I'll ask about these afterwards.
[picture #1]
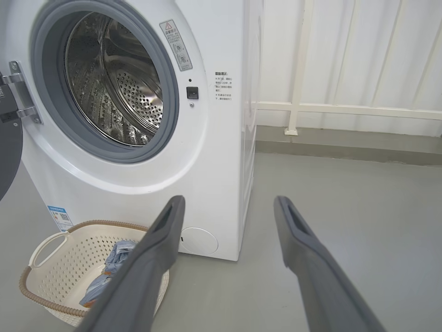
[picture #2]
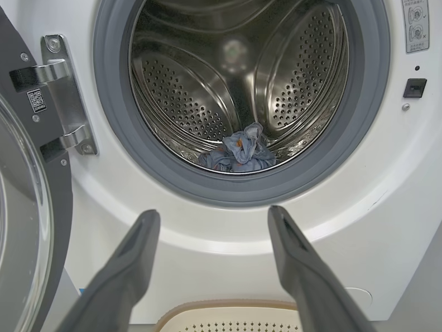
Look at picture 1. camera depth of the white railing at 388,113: 110.5 centimeters
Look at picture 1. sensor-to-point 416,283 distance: 54.3 centimeters
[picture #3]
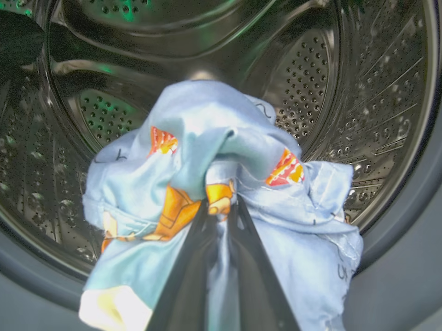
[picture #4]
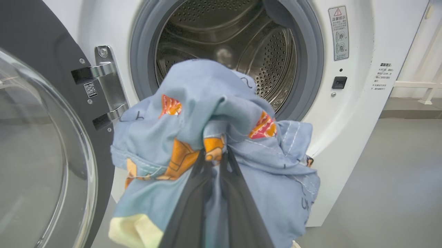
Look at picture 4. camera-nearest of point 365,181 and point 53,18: point 53,18
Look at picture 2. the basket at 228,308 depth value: 43.9 centimeters
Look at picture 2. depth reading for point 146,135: 36.6 centimeters
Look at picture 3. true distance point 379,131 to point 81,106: 44.7 centimeters
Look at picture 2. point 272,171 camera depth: 40.7 centimeters
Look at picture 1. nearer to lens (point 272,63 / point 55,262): point 55,262
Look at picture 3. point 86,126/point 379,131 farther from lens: point 86,126
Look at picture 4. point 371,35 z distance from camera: 24.7 centimeters
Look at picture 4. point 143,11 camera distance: 24.0 centimeters
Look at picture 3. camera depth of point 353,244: 11.2 centimeters
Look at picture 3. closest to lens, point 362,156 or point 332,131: point 362,156
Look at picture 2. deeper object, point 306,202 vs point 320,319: point 306,202
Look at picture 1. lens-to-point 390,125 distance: 122.5 centimeters
